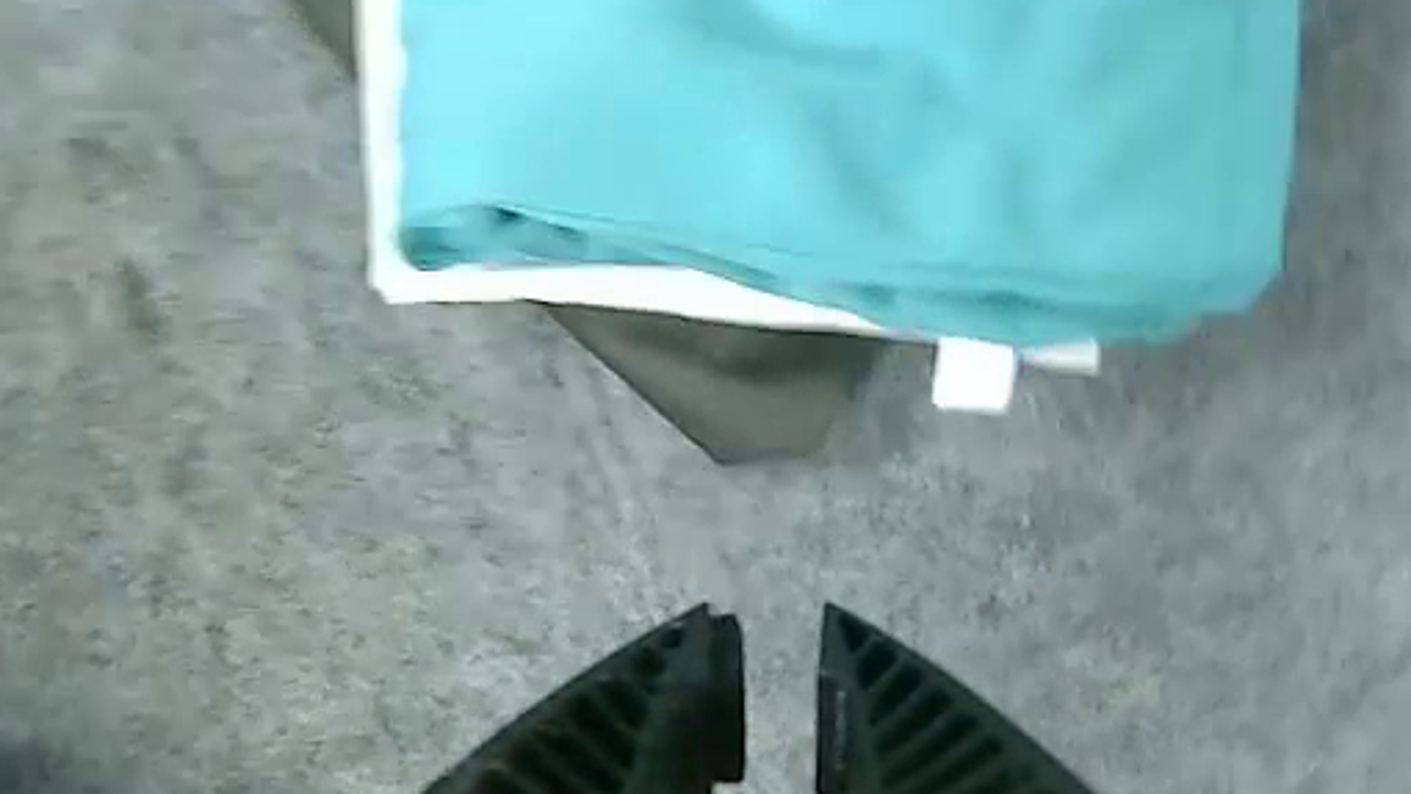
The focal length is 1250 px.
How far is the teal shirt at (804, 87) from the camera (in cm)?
21.4
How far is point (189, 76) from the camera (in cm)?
27.1
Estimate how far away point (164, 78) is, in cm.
27.0
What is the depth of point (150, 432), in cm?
27.7
